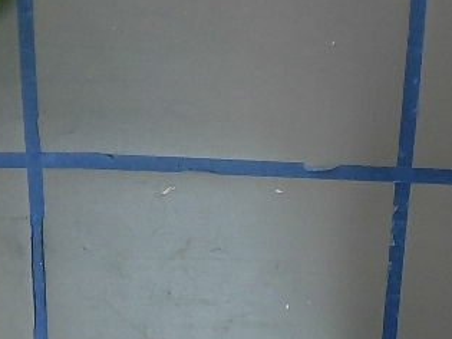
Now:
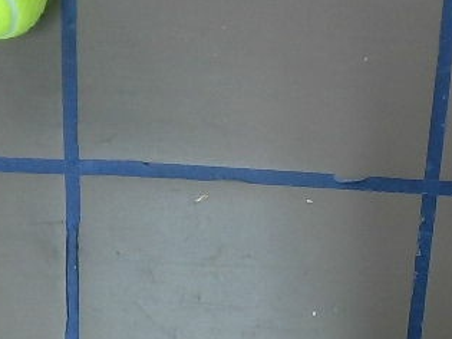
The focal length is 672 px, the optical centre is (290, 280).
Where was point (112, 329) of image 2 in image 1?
[81, 326]
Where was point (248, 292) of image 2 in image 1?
[219, 286]
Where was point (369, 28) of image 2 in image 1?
[336, 10]
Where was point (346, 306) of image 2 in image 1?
[320, 299]
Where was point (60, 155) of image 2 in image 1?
[22, 148]
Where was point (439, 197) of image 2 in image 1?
[413, 185]
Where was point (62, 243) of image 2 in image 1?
[27, 239]
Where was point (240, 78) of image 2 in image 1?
[204, 65]
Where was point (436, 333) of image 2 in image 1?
[413, 325]
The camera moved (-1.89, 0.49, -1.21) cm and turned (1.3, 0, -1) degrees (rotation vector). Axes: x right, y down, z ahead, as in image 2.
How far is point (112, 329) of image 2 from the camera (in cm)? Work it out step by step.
In image 1: (81, 326)
Lens distortion: small
Corrected for the turn = (81, 326) rotated by (-1.3, 0, 1) degrees = (80, 338)
Disparity in x = 80 - 112 = -32 px
Pixels from centre = 80 - 290 = -210 px
Depth = (focal length * move right - pixels from centre * move ahead) / disparity = (672 * (-1.89) - (-210) * (-1.21)) / (-32) = (-1270.08 - 254.1) / (-32) = -1524.18 / (-32) = 47.6 cm
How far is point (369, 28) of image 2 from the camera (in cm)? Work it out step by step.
In image 1: (336, 10)
Lens distortion: small
Corrected for the turn = (336, 10) rotated by (-1.3, 0, 1) degrees = (340, 28)
Disparity in x = 340 - 369 = -29 px
Pixels from centre = 340 - 290 = 50 px
Depth = (focal length * move right - pixels from centre * move ahead) / disparity = (672 * (-1.89) - 50 * (-1.21)) / (-29) = (-1270.08 - (-60.5)) / (-29) = -1209.58 / (-29) = 41.7 cm
